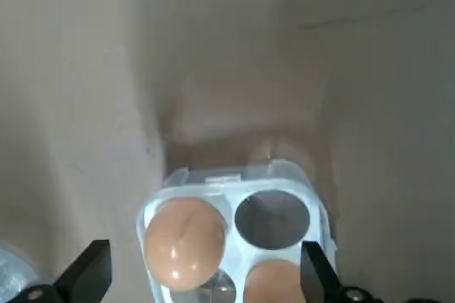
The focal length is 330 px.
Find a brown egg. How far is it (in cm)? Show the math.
Location: (185, 234)
Edge pixels: (184, 198), (184, 290)
Apparent span = 290 − 198 = 92 px
Actual span ≈ 4.6 cm
Distance from the camera = focal length × actual span ÷ apparent span = 330 × 4.6 ÷ 92 = 16.5 cm
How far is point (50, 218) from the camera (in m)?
0.228
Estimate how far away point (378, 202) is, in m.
0.199
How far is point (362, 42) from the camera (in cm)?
17.3
